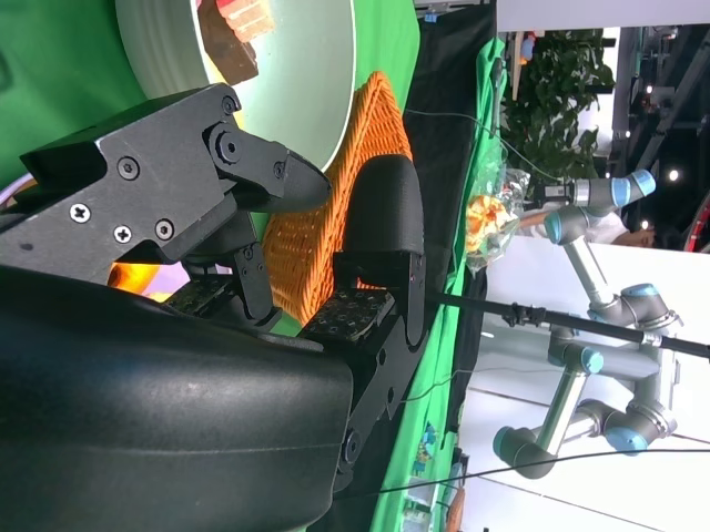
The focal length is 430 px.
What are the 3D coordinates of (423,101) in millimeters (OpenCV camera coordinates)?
(163, -432, 1134)

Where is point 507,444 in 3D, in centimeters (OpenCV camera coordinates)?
(49.2, 60.9, 144.5)

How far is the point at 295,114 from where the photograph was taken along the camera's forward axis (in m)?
0.366

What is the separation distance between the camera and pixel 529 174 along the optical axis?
1.116 metres

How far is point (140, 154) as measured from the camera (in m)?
0.095

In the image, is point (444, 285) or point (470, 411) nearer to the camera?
point (444, 285)

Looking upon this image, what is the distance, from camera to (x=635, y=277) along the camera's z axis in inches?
71.01

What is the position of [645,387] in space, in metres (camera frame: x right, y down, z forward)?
(1.018, 0.440, 1.530)

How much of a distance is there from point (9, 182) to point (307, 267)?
0.207m

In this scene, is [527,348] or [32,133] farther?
[527,348]

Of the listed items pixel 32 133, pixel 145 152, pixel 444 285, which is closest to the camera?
pixel 145 152

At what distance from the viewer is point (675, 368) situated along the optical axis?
5.022ft

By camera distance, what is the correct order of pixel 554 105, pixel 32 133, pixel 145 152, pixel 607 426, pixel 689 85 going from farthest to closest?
pixel 689 85 → pixel 554 105 → pixel 607 426 → pixel 32 133 → pixel 145 152

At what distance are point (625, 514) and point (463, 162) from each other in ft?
5.357

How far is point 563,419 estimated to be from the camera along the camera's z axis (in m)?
1.343

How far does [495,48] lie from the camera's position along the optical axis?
1132mm

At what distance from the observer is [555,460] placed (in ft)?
4.360

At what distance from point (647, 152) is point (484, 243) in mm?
5907

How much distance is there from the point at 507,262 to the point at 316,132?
6.025 ft

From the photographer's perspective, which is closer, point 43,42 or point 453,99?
point 43,42

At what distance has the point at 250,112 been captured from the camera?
35.7cm

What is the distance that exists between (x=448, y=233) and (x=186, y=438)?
0.964 metres

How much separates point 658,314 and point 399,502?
4.205ft
